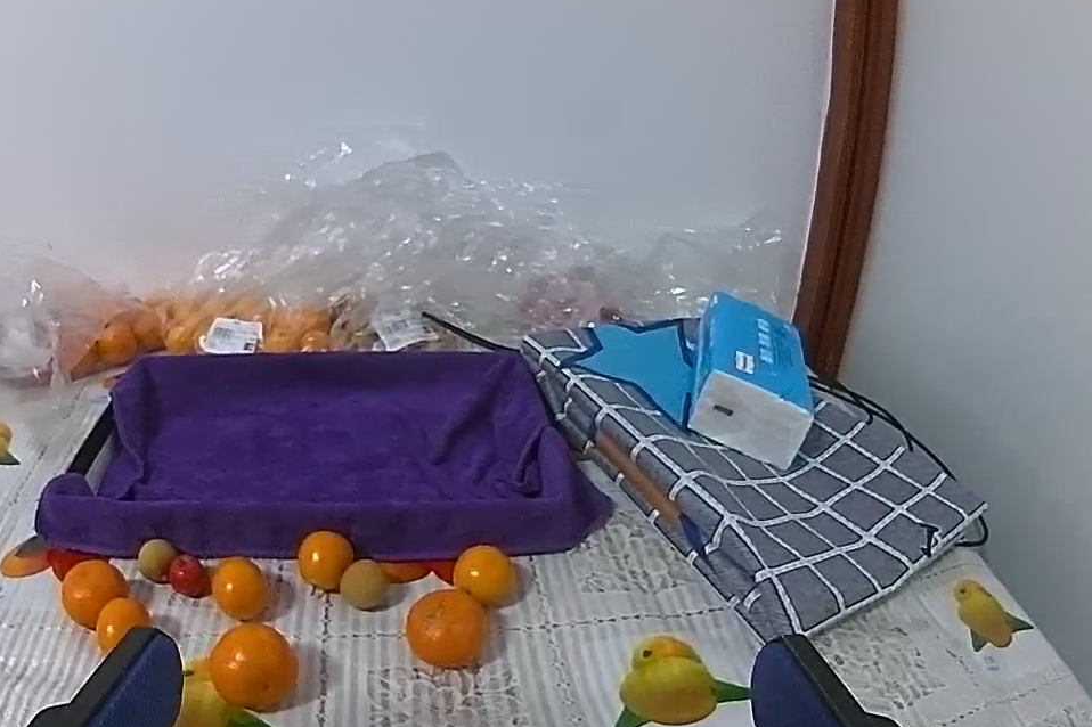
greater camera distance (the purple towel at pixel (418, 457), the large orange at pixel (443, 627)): purple towel
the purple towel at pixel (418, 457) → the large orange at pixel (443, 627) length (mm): 179
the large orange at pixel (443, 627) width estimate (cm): 4.2
